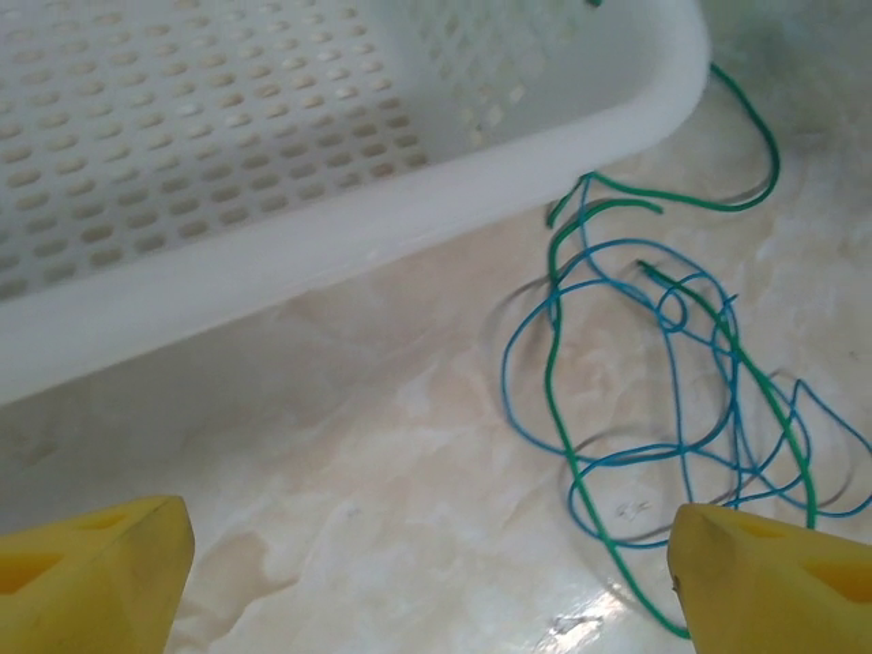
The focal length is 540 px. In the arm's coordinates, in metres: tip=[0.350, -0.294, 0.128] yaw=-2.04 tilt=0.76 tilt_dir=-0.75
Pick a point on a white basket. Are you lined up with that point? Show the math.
White basket: pixel (213, 160)
Going straight down, the gripper lands at: (352, 501)
Offset right in the picture: about -0.061 m
Offset up in the picture: about 0.127 m
Picture right, in the arm's axes = (cos(yaw), sin(yaw)) = (cos(-2.04), sin(-2.04)) = (-0.452, -0.892)
Picture up, in the arm's axes = (-sin(yaw), cos(yaw)) = (0.892, -0.452)
Move = offset right * picture right + offset up * picture up = -0.061 * (-0.452, -0.892) + 0.127 * (0.892, -0.452) = (0.141, -0.003) m
New position = tip + move = (0.350, -0.294) + (0.141, -0.003) = (0.491, -0.297) m
Length of the move = sqrt(0.141^2 + (-0.003)^2) = 0.141 m
Lined up (within 0.02 m)? 0.141 >= 0.02, so no
